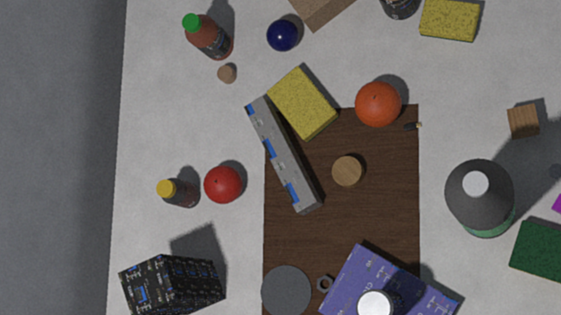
**Question:** distance camera the coaster near <286, 292>
(in m)
**Answer:** About 1.29 metres.

**Question:** distance camera pixel <456, 155>
(in m)
**Answer:** About 1.25 metres.

**Question:** distance camera the box near <283, 156>
(in m)
**Answer:** About 1.29 metres.

**Question:** distance camera pixel <262, 138>
(in m)
**Answer:** About 1.30 metres.

**Question:** distance camera pixel <396, 119>
(in m)
**Answer:** About 1.29 metres.

**Question:** distance camera pixel <230, 201>
(in m)
**Answer:** About 1.31 metres.

